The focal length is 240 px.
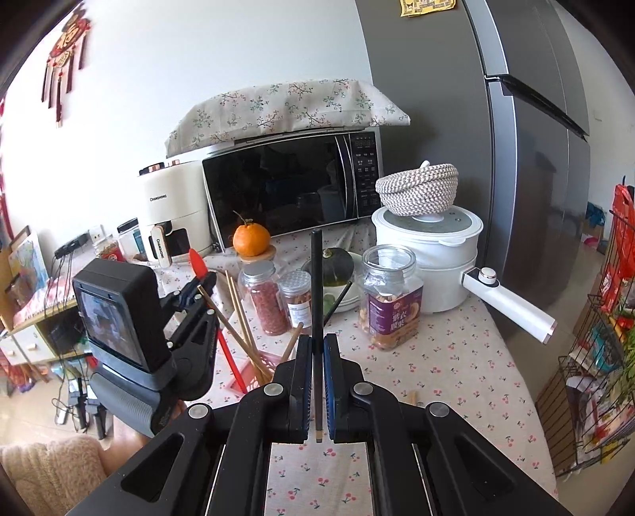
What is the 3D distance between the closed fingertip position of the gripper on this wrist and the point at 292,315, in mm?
326

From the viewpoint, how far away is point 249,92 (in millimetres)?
420

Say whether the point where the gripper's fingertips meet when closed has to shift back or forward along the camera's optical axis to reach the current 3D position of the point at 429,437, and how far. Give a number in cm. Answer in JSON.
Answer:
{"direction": "back", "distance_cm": 7.4}

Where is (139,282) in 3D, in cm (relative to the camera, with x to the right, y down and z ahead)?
(-9.7, 0.2, 10.6)

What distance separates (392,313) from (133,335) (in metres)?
0.343

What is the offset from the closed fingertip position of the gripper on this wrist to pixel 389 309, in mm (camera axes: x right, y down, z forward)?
(107, 9, 233)

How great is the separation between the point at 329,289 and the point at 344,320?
7.8cm

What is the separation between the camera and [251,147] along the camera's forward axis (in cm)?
49.7

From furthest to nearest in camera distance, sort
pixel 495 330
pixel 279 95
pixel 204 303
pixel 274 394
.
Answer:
pixel 279 95 → pixel 495 330 → pixel 204 303 → pixel 274 394

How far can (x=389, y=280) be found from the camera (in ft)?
1.169

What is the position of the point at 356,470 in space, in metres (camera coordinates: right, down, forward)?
(0.048, 0.245, 0.241)

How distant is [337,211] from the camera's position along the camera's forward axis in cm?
64.2

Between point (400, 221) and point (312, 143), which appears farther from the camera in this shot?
point (312, 143)

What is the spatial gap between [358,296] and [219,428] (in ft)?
1.464

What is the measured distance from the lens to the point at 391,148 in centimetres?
78.5

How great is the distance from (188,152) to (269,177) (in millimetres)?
208

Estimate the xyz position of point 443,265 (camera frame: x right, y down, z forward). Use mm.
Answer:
(220, -25, 394)

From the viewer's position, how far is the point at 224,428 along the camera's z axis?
0.201ft

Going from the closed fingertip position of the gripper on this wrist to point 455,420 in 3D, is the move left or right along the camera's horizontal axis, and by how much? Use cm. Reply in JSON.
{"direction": "right", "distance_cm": 3.9}

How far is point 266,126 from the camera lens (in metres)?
0.466

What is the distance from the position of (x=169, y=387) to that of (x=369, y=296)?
31.2 centimetres

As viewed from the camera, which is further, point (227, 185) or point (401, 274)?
point (227, 185)

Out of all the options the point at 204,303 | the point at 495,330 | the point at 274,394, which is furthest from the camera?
the point at 495,330

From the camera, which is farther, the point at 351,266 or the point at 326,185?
the point at 326,185

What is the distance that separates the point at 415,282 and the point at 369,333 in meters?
0.130

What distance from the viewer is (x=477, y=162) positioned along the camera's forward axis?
452 mm

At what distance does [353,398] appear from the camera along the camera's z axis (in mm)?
74
